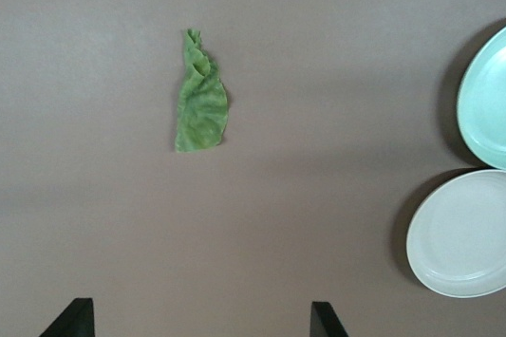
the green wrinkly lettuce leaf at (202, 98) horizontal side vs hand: left
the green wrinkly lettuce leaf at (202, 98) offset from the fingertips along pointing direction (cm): 31.5
